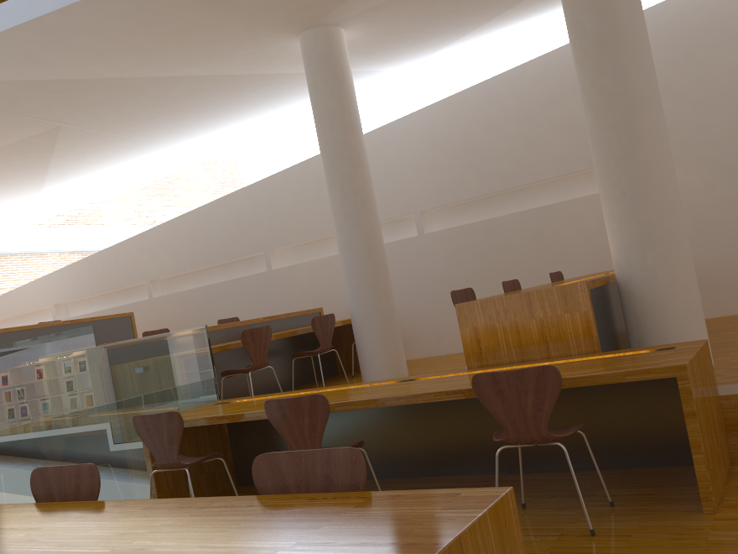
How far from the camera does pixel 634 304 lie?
14.0 ft

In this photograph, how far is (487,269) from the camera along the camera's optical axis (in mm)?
8079

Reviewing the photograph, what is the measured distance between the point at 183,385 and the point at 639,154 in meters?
3.22

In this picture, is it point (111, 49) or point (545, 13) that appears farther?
point (545, 13)

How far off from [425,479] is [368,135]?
17.1 ft

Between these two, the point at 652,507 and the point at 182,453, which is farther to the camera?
the point at 182,453

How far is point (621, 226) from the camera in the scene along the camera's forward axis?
4.27 m

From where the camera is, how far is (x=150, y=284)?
418 inches

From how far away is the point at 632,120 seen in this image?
13.8 ft

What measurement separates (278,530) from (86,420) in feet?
10.2

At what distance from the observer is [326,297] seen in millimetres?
9130

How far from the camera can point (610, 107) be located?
4248mm

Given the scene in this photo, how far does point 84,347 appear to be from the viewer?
5.80 meters

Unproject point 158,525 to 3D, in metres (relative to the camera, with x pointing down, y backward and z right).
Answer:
(0.64, -1.89, -0.54)

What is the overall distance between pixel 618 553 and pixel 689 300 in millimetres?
1896

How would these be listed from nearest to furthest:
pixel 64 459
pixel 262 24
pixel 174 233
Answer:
pixel 64 459, pixel 262 24, pixel 174 233

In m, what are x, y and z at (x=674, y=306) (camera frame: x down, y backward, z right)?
(0.17, -4.16, 1.69)

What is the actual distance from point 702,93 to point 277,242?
16.7 feet

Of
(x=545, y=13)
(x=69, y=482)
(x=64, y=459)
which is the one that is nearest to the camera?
(x=69, y=482)

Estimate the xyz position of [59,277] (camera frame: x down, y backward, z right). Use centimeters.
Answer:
(1, -1161, -487)

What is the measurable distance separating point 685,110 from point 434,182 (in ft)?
8.57

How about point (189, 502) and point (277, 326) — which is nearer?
point (189, 502)

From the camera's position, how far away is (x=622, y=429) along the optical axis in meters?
3.84
